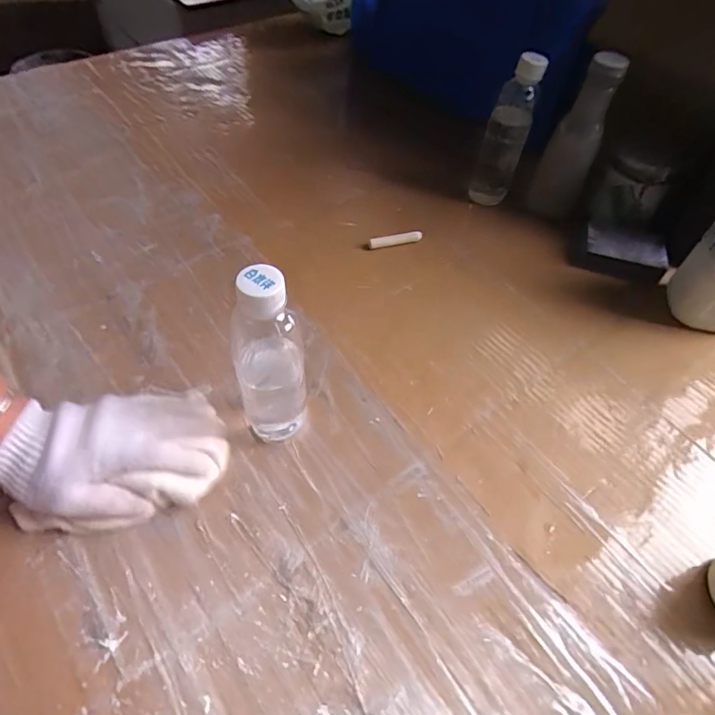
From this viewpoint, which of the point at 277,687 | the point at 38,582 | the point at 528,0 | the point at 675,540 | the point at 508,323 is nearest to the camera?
the point at 277,687

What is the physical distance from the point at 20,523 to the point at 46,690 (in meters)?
0.124

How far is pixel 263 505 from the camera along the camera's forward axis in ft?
1.334

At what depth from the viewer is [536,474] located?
43.1cm

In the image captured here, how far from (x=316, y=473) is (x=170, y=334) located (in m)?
0.230

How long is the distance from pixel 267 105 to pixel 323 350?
811 millimetres

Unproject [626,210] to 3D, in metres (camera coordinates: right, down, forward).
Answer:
(0.352, -0.192, 0.609)

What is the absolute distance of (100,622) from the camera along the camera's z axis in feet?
1.142

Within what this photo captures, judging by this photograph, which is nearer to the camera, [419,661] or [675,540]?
[419,661]

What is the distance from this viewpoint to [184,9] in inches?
38.53

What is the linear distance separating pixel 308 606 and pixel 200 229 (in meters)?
0.470

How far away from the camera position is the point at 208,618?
35.3 cm

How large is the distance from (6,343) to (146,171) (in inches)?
13.00

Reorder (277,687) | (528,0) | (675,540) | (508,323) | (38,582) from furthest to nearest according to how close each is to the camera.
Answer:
(528,0) → (508,323) → (675,540) → (38,582) → (277,687)

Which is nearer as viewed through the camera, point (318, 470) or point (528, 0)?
point (318, 470)

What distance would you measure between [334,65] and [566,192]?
1.916 feet

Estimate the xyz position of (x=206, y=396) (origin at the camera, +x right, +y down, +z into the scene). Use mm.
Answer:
(-152, 39, 466)

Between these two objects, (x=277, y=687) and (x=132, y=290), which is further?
(x=132, y=290)

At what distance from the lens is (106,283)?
0.554m

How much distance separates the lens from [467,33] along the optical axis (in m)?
0.846

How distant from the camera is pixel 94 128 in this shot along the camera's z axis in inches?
28.93

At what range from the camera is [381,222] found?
63.1cm

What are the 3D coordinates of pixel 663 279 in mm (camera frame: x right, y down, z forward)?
(394, -100, 598)
